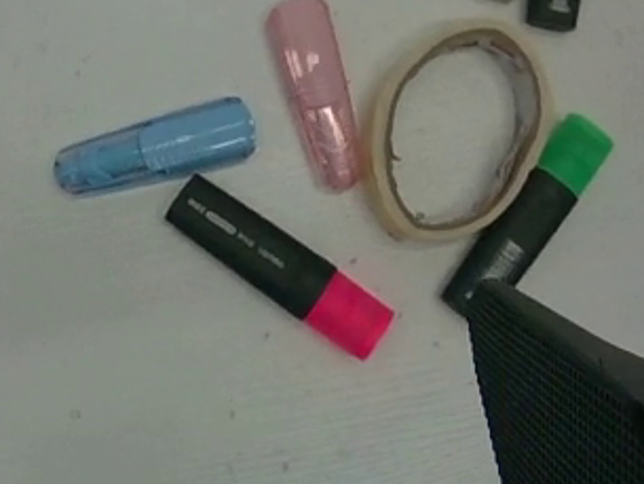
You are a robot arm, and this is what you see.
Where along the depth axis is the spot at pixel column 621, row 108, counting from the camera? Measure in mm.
398 millimetres.
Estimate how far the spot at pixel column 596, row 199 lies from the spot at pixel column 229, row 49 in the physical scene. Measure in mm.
184 millimetres.
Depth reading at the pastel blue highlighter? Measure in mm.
336 millimetres.
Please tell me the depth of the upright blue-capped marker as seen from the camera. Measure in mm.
There isn't an upright blue-capped marker in this view.
